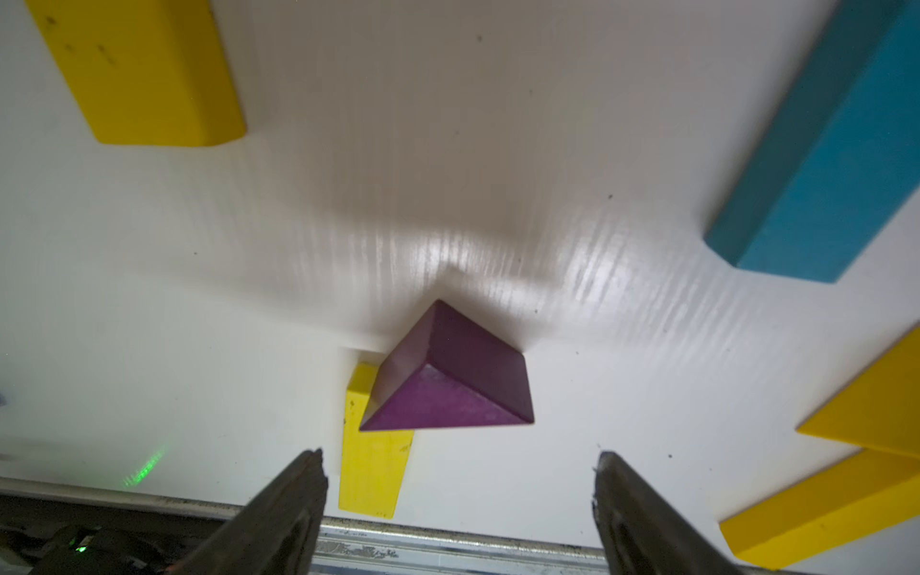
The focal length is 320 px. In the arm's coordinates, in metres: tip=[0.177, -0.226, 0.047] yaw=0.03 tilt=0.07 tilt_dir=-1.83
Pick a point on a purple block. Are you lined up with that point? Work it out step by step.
Purple block: pixel (452, 378)
Spot straight below the gripper: (460, 434)
Offset right in the image ≈ -0.002 m
Offset up in the image ≈ 0.024 m
Image right, in the arm's axes = (cos(yaw), sin(yaw)) = (cos(0.03), sin(0.03)) = (1.000, 0.030)
Image up, in the arm's axes = (-sin(yaw), cos(yaw)) = (-0.030, 1.000)
Move = offset right × image right + offset up × image up = -0.002 × (1.000, 0.030) + 0.024 × (-0.030, 1.000) = (-0.003, 0.024) m
Goal = tip + move = (0.177, -0.226) + (-0.003, 0.024) = (0.174, -0.202) m
Distance to move = √((-0.003)² + 0.024²) = 0.024 m
Lined up (within 0.02 m)? 0.024 ≥ 0.02, so no
